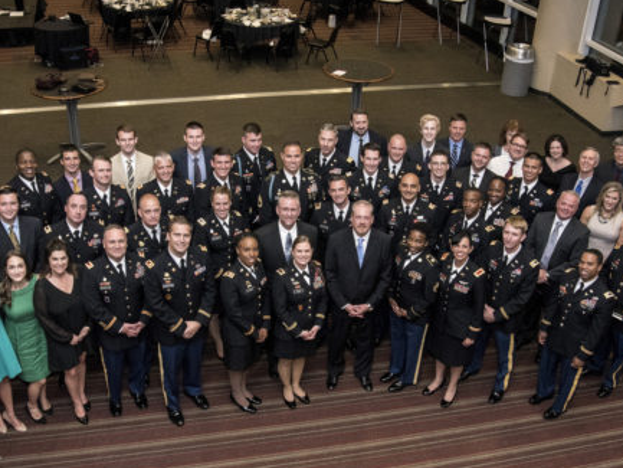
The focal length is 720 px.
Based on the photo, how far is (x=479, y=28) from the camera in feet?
44.7

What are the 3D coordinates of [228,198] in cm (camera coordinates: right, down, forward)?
(-58, -25, 500)

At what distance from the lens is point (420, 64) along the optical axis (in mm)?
12458

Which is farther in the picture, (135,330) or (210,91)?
(210,91)

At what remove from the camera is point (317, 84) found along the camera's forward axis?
37.1 feet

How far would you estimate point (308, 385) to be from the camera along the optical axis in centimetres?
528

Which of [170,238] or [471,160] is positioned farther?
[471,160]

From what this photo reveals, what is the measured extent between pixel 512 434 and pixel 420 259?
1353 mm

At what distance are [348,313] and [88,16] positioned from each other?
11.5 metres

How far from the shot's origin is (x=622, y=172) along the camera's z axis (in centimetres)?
602

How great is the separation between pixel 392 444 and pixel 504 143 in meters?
2.95

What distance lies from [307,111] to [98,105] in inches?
118

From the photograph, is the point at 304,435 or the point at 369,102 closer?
the point at 304,435

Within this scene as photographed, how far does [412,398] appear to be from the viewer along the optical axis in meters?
5.20

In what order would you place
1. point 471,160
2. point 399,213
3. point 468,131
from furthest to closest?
point 468,131
point 471,160
point 399,213

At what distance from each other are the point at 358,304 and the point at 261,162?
5.81 feet

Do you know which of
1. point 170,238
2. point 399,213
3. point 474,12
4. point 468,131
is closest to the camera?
point 170,238

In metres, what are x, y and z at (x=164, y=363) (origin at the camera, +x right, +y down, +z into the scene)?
(-0.98, 0.86, 4.72)

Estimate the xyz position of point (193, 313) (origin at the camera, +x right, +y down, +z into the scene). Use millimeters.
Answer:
(-770, 516, 4637)

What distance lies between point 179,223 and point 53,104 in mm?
6654

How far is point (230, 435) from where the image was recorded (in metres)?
4.77

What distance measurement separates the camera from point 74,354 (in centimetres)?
453

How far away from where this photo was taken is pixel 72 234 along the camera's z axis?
16.1ft
